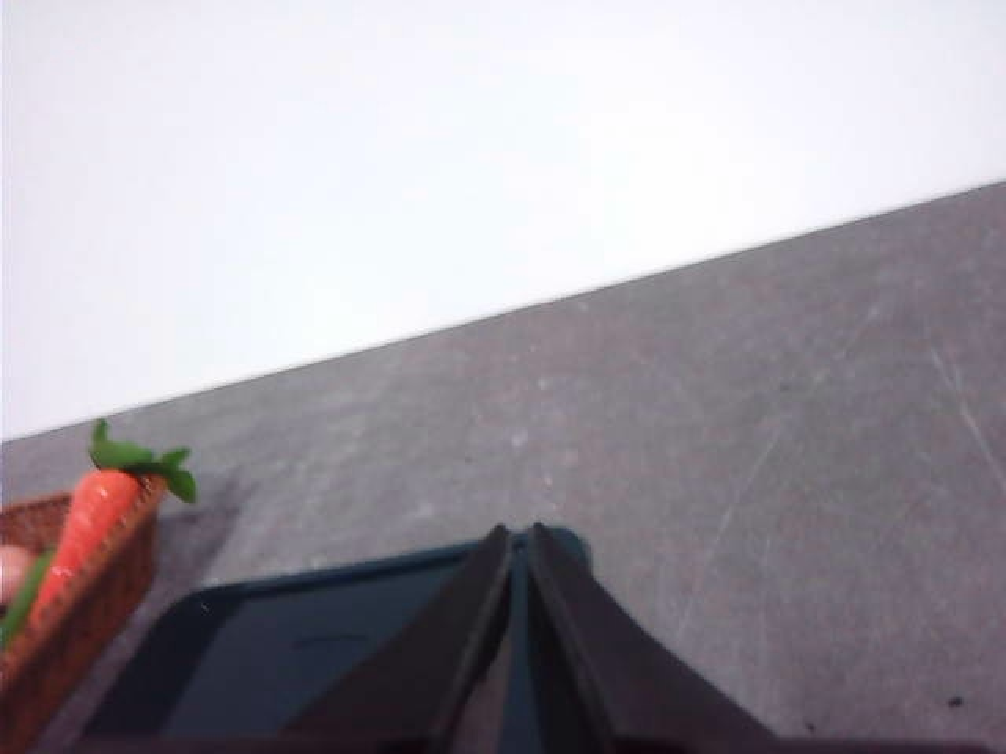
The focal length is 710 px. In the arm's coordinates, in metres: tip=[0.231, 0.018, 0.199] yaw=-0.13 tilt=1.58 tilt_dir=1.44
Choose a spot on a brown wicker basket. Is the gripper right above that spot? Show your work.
Brown wicker basket: at (54, 651)
Where the gripper would land: below the picture
Error right in the picture ≈ -0.304 m
Error up in the picture ≈ 0.202 m
Picture right, in the arm's axes = (cos(yaw), sin(yaw)) = (cos(-0.13), sin(-0.13)) = (0.992, -0.130)
Picture up, in the arm's axes = (-sin(yaw), cos(yaw)) = (0.130, 0.992)
Move = error right · picture right + error up · picture up = -0.304 · (0.992, -0.130) + 0.202 · (0.130, 0.992) = (-0.275, 0.240) m
New position = tip + move = (0.231, 0.018) + (-0.275, 0.240) = (-0.044, 0.258) m
Length of the move = √((-0.275)² + 0.240²) = 0.365 m
Lined up (within 0.02 m)? 0.365 ≥ 0.02, so no
